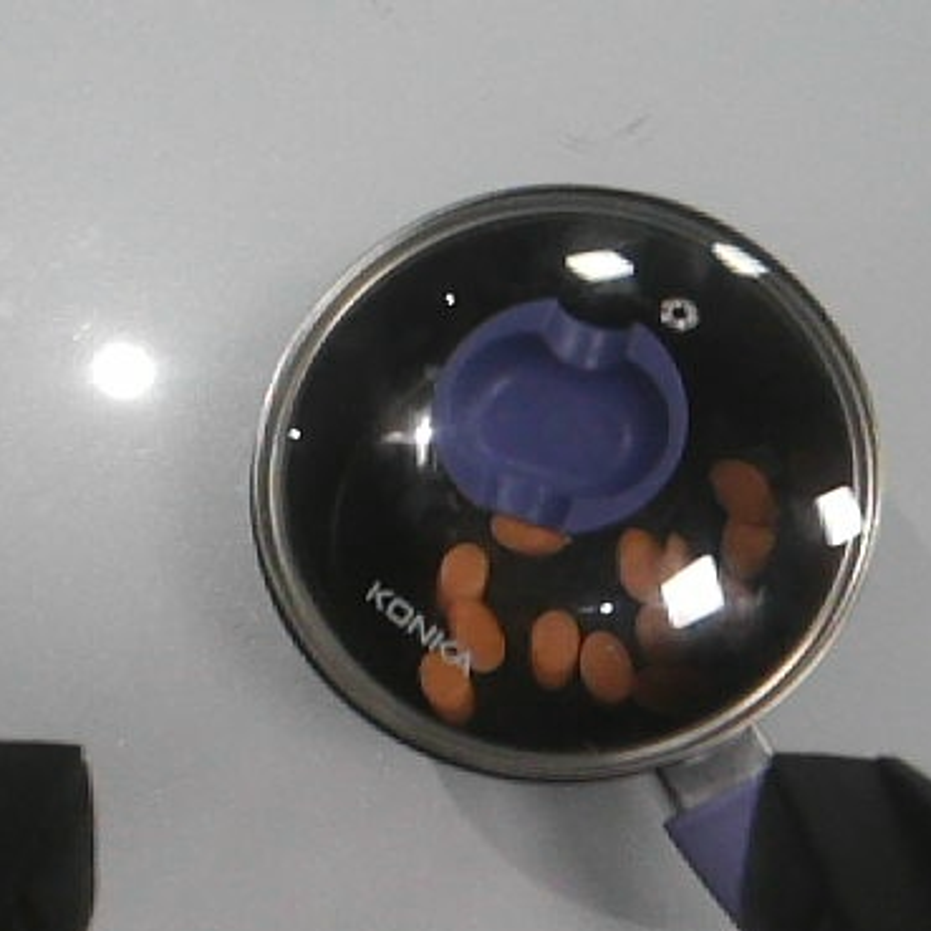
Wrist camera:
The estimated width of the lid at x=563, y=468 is 17 cm.
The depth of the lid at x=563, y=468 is 30 cm.
